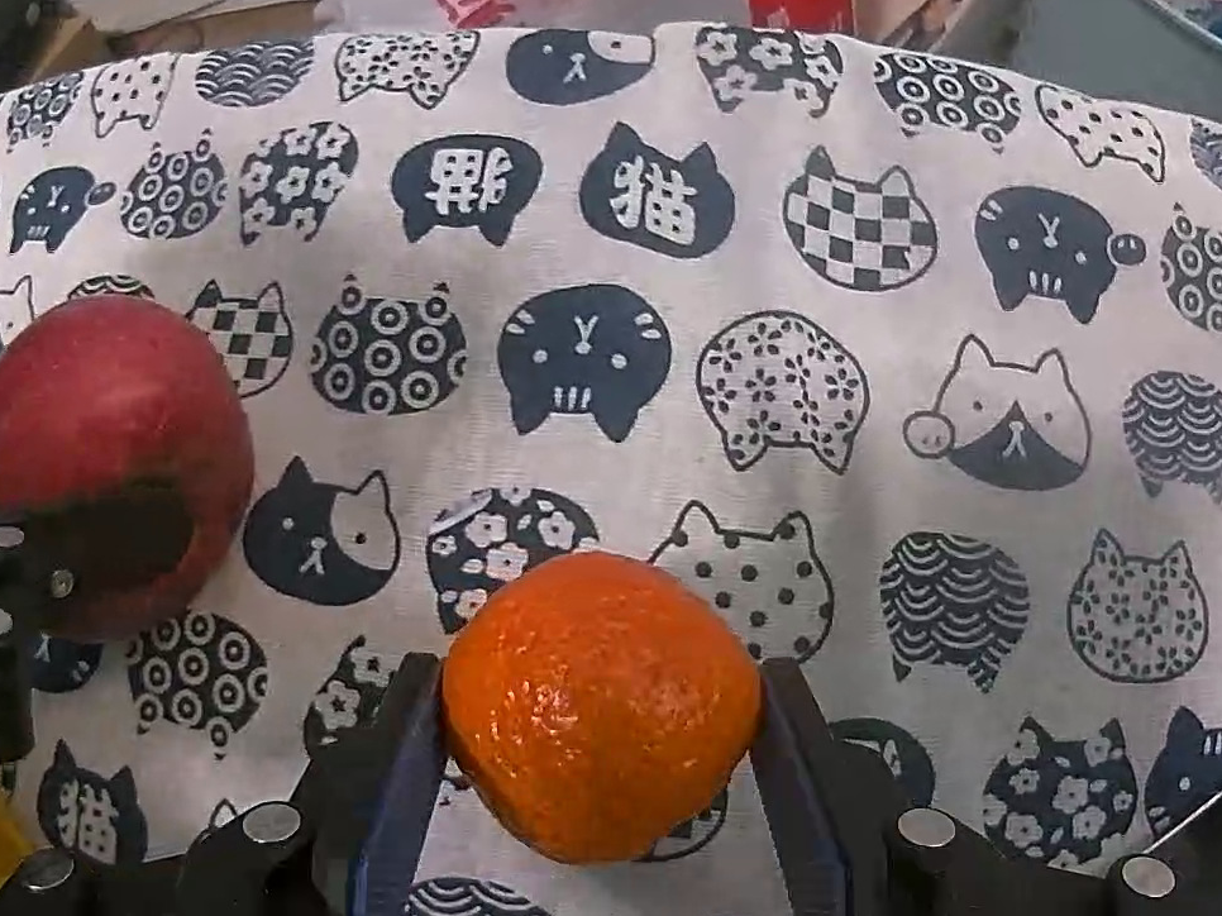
Given the orange seen at (601, 704), is the cat-print cloth seen at (886, 451) left or right of it in the image?

right

In camera depth, does carrying the cat-print cloth seen at (886, 451) to the orange seen at (601, 704) take it farther from the lens or closer to the lens?

closer

For reaching the orange seen at (601, 704), does the cat-print cloth seen at (886, 451) go up or down in the picture?

down

Would the orange seen at (601, 704) turn out too wide for fingers spreading to 3 cm? Yes or no?

Yes.

